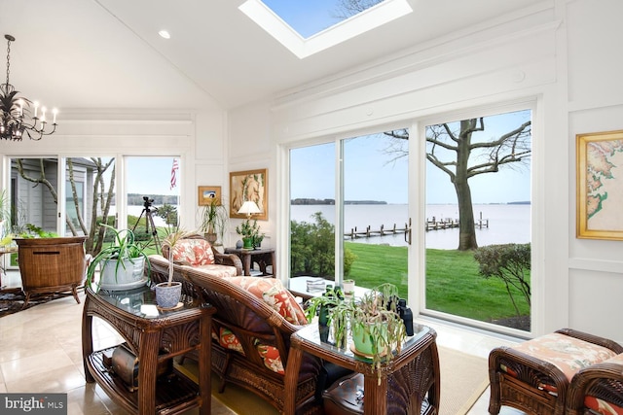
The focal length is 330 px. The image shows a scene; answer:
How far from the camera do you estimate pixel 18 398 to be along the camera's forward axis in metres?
2.12

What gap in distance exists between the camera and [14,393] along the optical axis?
7.25 feet

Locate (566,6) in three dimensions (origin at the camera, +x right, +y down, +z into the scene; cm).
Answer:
(207, -164, 270)

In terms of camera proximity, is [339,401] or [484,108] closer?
[339,401]

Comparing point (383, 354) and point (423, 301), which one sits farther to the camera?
point (423, 301)

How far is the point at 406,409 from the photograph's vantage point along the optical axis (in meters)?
1.53

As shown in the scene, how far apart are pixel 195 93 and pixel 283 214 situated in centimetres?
251

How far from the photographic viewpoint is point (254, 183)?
17.5 ft

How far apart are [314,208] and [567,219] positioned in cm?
290

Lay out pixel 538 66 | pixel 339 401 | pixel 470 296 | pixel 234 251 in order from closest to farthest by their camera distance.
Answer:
pixel 339 401 → pixel 538 66 → pixel 470 296 → pixel 234 251

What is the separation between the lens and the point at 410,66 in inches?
140

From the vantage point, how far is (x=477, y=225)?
11.0 feet

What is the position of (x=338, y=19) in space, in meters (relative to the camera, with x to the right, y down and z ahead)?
(0.30, -2.12, 3.74)

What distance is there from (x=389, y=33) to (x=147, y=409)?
3730 millimetres

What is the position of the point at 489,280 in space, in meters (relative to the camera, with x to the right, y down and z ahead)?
(1.76, 0.72, 3.27)

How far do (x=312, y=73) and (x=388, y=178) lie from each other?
1.73m

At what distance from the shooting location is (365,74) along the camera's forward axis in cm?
394

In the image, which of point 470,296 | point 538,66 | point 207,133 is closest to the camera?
point 538,66

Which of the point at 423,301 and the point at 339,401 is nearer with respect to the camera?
the point at 339,401

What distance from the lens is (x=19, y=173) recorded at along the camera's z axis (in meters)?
6.19

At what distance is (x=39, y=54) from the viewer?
470 cm

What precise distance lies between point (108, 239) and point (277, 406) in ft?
19.1

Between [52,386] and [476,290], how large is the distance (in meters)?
3.65
